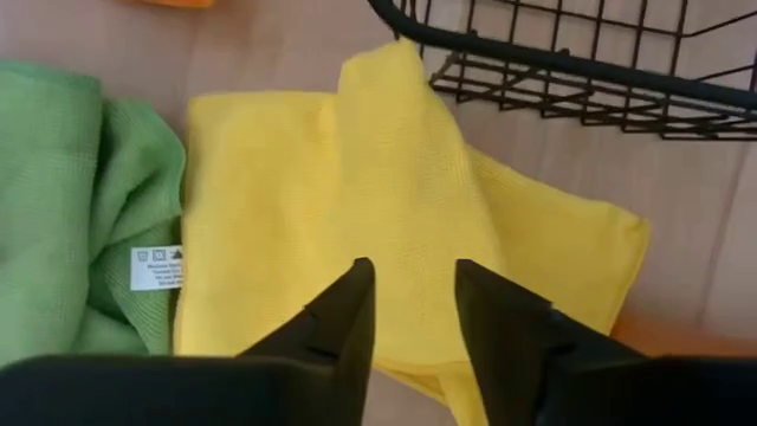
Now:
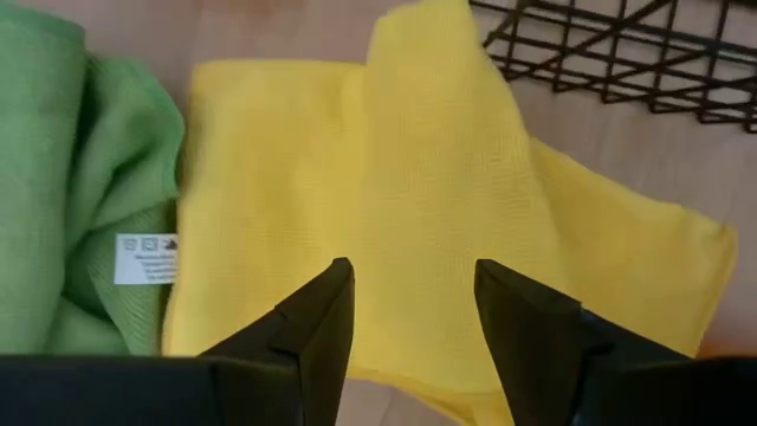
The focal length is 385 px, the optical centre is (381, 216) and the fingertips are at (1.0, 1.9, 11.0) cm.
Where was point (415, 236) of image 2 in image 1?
[381, 239]
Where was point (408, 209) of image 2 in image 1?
[374, 217]
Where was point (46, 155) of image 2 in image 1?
[73, 186]
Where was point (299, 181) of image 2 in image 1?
[284, 195]
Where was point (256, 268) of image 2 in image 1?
[250, 271]
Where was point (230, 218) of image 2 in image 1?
[226, 230]
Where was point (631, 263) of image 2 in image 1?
[564, 253]
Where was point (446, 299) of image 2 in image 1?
[408, 290]
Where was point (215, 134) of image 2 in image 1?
[211, 158]
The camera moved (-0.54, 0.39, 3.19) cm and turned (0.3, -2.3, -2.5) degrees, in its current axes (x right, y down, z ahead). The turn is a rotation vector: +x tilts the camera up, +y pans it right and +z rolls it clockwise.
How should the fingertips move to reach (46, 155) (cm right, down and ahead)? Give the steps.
Same point in image 1: (73, 186)
Lens distortion: small
With the camera's turn undone = (73, 186) rotated by (-0.3, 2.3, 2.5) degrees = (99, 176)
Disparity in x = 99 - 46 = 53 px
Pixels from centre = 99 - 381 = -282 px
Depth = (focal length * move right - pixels from centre * move ahead) / disparity = (385 * (-0.54) - (-282) * 3.19) / 53 = (-207.9 - (-899.58)) / 53 = 691.68 / 53 = 13.1 cm
Right of the camera: about -11.6 cm
Down from the camera: about -2.1 cm
From the fingertips = (right, down, depth) - fingertips = (-11.6, -2.1, 13.1) - (1.0, 1.9, 11.0) = (-12.6, -4.0, 2.1) cm
If I closed now, would that point be between the fingertips? no
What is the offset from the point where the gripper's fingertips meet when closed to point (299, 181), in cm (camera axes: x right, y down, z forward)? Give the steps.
Same point in image 1: (284, 195)
Lens distortion: small, but there's too little parallax to triangulate reliably
Depth: about 17.2 cm
Right of the camera = (x - centre x) * depth / focal length = (299 - 381) * 17.2 / 385 = -3.7 cm
Down from the camera = (y - centre y) * depth / focal length = (181 - 216) * 17.2 / 385 = -1.6 cm
From the fingertips = (right, down, depth) - fingertips = (-3.7, -1.6, 17.2) - (1.0, 1.9, 11.0) = (-4.7, -3.5, 6.2) cm
If I closed now, would that point be between the fingertips? no
